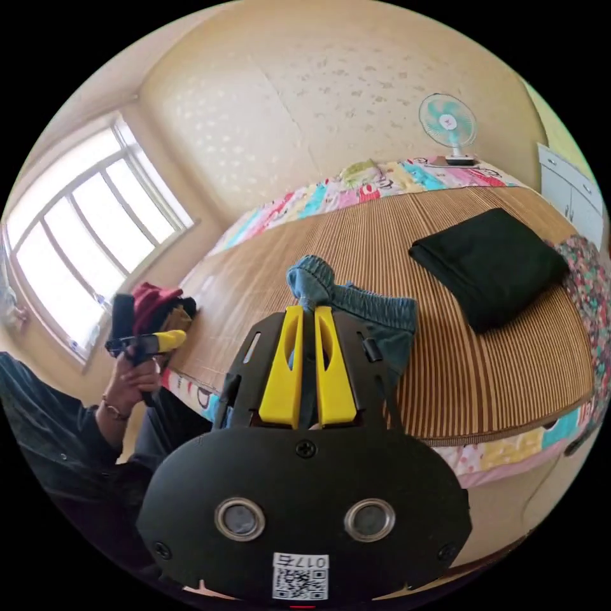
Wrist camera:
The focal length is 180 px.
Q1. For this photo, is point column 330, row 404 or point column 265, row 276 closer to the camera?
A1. point column 330, row 404

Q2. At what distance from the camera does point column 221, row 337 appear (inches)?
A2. 18.0 inches

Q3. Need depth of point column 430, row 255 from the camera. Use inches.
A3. 11.6 inches

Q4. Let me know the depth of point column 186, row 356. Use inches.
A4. 19.1 inches

